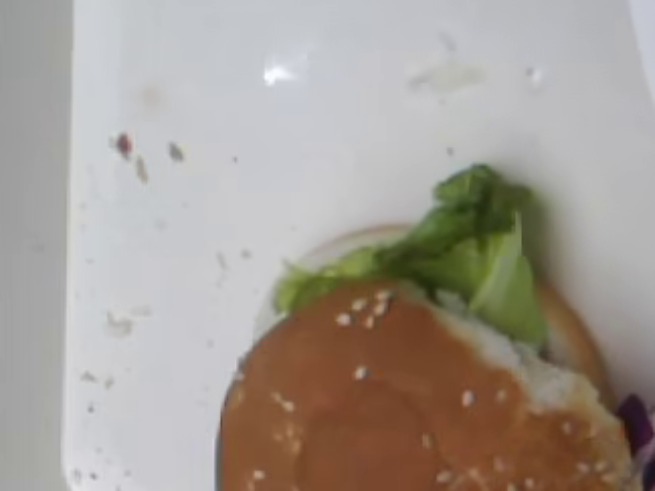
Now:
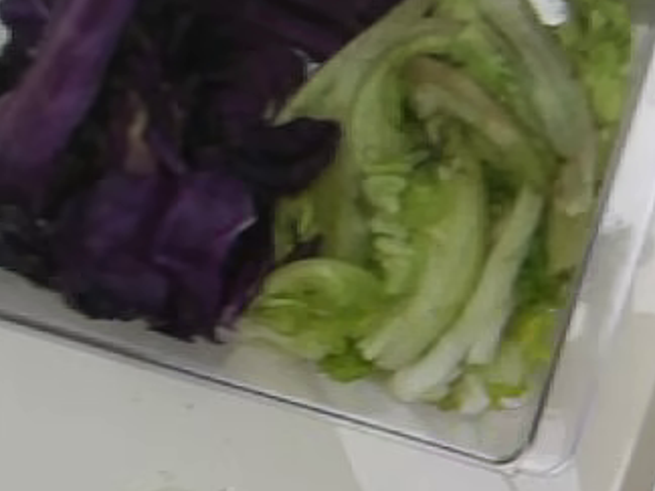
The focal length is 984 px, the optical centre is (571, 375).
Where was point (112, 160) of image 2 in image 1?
out of view
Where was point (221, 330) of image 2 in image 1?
out of view
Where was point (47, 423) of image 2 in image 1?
out of view
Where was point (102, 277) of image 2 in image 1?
out of view
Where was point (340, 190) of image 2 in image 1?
out of view
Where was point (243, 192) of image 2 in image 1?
out of view
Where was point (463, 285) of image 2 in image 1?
out of view
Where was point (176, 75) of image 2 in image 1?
out of view
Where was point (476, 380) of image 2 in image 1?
out of view
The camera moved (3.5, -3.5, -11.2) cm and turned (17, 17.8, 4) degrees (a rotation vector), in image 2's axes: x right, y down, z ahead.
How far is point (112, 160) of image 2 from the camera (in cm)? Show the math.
Match in image 1: out of view, so can't triangulate
Depth by eye ~ 27.6 cm
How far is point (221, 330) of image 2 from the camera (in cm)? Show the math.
Match in image 1: out of view, so can't triangulate
Depth by eye ~ 28.2 cm
